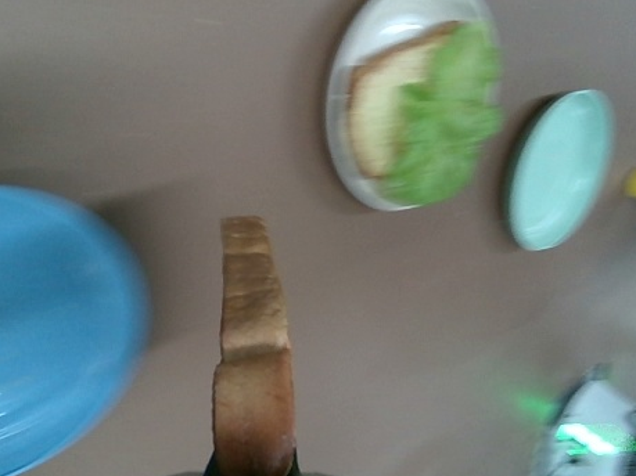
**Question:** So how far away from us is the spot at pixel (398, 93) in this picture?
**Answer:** 45.5 cm

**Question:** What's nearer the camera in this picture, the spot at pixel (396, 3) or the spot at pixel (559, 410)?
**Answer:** The spot at pixel (396, 3)

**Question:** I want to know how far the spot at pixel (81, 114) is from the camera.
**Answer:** 32.4 cm

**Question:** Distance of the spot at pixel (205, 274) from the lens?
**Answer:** 42.0 cm

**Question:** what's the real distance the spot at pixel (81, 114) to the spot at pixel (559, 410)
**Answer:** 100.7 cm

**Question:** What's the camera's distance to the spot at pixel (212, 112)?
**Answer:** 38.1 cm

